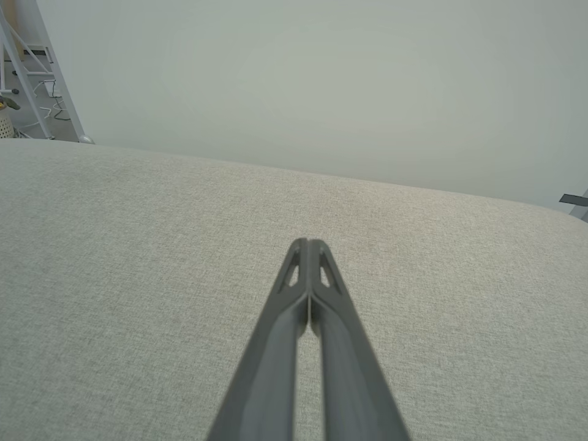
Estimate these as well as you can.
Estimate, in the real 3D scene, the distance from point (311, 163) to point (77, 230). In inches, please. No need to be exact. roughly 19 in
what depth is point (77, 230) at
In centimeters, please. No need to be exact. roughly 31 cm
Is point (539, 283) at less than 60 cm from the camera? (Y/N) Y
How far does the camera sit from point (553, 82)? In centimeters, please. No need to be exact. roughly 48 cm
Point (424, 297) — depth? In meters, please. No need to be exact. roughly 0.27 m
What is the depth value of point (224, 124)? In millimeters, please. roughly 676 mm
